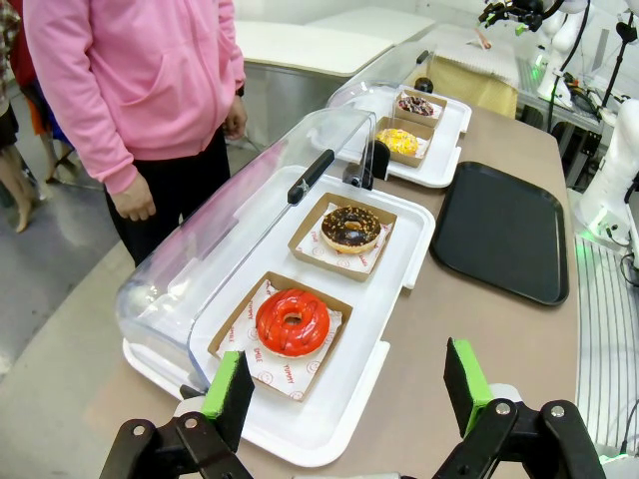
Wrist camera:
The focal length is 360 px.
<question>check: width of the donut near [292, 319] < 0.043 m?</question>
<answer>no</answer>
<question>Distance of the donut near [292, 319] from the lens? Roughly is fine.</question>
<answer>approx. 0.45 m</answer>
